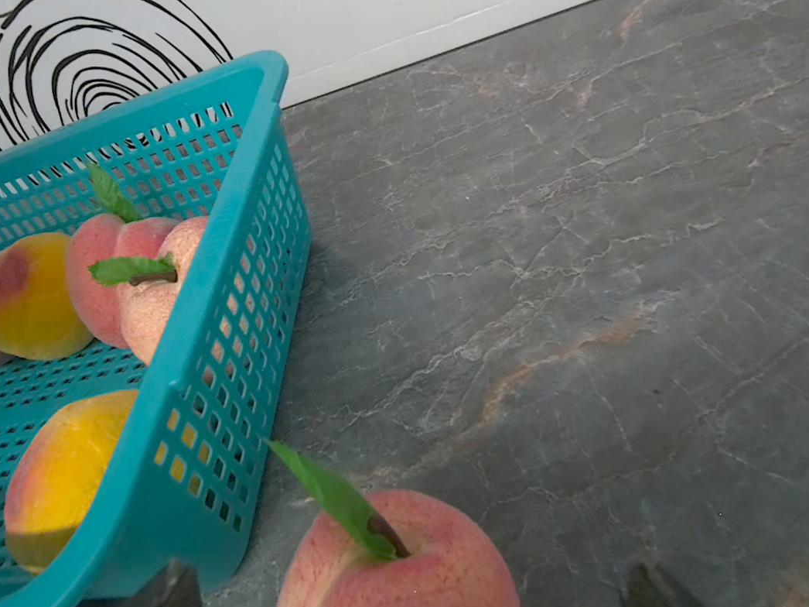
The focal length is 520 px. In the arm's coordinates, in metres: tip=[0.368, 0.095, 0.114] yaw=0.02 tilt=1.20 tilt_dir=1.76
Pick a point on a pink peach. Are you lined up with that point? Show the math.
Pink peach: at (398, 599)
Spot straight below the gripper: (519, 592)
Offset right in the image ≈ -0.025 m
Offset up in the image ≈ -0.004 m
Image right, in the arm's axes = (cos(yaw), sin(yaw)) = (cos(0.02), sin(0.02)) = (1.000, 0.020)
Image up, in the arm's axes = (-sin(yaw), cos(yaw)) = (-0.020, 1.000)
Move = offset right * image right + offset up * image up = -0.025 * (1.000, 0.020) + (-0.004) * (-0.020, 1.000) = (-0.025, -0.005) m
Target = tip + move = (0.368, 0.095) + (-0.025, -0.005) = (0.343, 0.090) m
Distance to move = sqrt((-0.025)^2 + (-0.005)^2) = 0.025 m
Lined up (within 0.02 m)? 0.025 >= 0.02, so no
